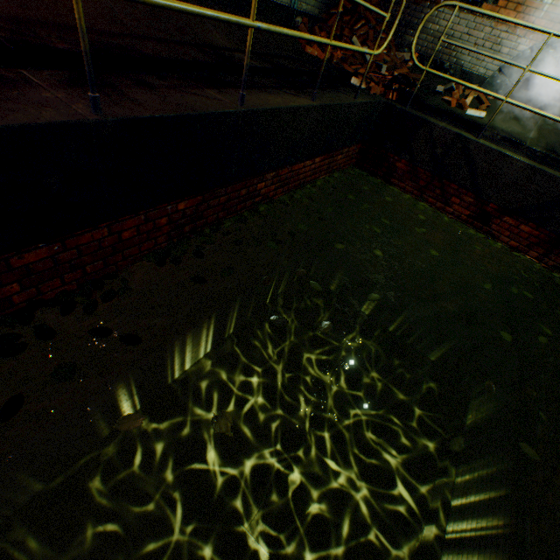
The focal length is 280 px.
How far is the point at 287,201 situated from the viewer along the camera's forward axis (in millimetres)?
3977

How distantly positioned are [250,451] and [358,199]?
17.6ft

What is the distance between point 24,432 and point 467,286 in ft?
22.4

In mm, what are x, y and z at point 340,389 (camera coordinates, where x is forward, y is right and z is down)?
(6398, 1390, 2509)

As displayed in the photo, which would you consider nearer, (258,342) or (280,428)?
(280,428)

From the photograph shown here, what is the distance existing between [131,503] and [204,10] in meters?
5.66

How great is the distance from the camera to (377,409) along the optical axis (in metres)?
6.20

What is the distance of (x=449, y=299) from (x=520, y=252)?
58.5 inches

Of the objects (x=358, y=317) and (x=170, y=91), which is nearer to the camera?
(x=170, y=91)

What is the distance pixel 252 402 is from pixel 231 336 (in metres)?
1.37

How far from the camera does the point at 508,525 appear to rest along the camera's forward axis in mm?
3484

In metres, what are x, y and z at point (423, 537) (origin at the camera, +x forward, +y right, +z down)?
(4.35, 2.22, 4.00)

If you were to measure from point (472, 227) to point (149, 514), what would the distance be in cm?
685

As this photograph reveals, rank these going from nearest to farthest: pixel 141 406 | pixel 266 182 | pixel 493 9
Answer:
pixel 266 182
pixel 141 406
pixel 493 9

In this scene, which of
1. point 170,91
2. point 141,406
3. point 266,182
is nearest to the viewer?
point 170,91

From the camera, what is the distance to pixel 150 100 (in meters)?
2.03

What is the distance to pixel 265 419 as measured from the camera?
551 centimetres

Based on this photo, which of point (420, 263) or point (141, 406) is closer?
point (141, 406)

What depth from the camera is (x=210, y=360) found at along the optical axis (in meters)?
5.27

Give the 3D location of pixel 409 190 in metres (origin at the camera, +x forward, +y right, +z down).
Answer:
(5.28, 2.43, -1.69)

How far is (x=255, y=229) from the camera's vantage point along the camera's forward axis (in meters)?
4.04

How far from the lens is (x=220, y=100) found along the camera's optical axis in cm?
246

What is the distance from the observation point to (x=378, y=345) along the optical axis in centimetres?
695
